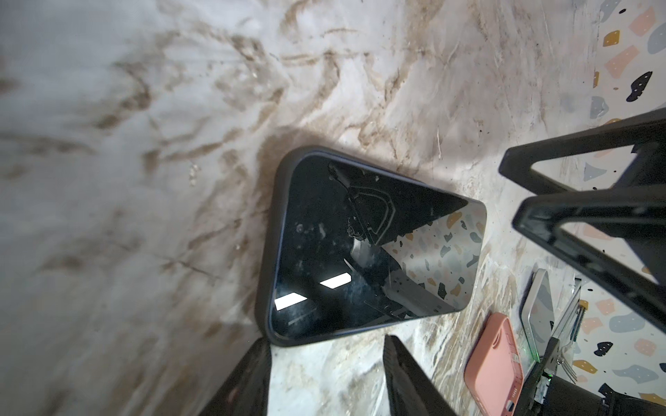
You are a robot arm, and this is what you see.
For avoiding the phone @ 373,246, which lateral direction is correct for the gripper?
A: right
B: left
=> B
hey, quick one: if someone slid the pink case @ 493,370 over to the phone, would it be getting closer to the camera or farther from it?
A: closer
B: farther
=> A
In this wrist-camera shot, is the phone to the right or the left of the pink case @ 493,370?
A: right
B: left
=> B
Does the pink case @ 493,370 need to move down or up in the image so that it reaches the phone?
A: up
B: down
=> A
